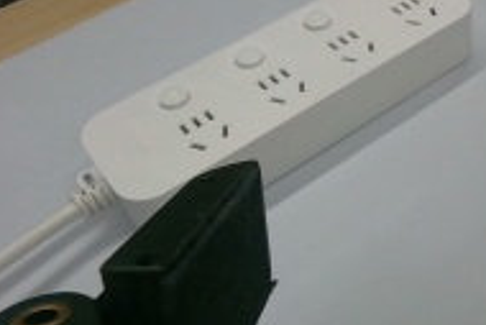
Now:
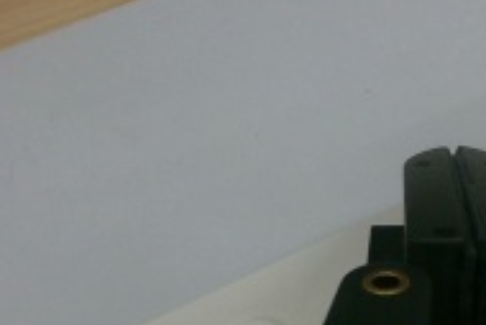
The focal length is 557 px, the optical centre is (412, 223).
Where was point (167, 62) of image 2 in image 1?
[117, 39]
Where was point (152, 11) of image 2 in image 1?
[104, 19]
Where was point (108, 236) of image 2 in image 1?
[102, 109]
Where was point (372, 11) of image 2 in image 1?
[221, 0]
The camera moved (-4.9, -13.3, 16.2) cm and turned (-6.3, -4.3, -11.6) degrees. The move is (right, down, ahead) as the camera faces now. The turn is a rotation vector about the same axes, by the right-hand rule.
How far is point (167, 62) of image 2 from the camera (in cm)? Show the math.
In image 1: (117, 39)
Lens distortion: small
Corrected for the turn = (117, 39) rotated by (6.3, 4.3, 11.6) degrees = (205, -77)
Shift in y = -77 − 62 = -139 px
Pixels from centre = -77 − 223 = -300 px
Depth = (focal length × move down − pixels from centre × move ahead) ÷ shift = (557 × (-13.3) − (-300) × 16.2) ÷ (-139) = (-7408.1 − (-4860)) ÷ (-139) = -2548.1 ÷ (-139) = 18.3 cm
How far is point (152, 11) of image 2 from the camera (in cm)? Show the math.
In image 1: (104, 19)
Lens distortion: small
Corrected for the turn = (104, 19) rotated by (6.3, 4.3, 11.6) degrees = (195, -100)
Shift in y = -100 − 11 = -111 px
Pixels from centre = -100 − 223 = -323 px
Depth = (focal length × move down − pixels from centre × move ahead) ÷ shift = (557 × (-13.3) − (-323) × 16.2) ÷ (-111) = (-7408.1 − (-5232.6)) ÷ (-111) = -2175.5 ÷ (-111) = 19.6 cm
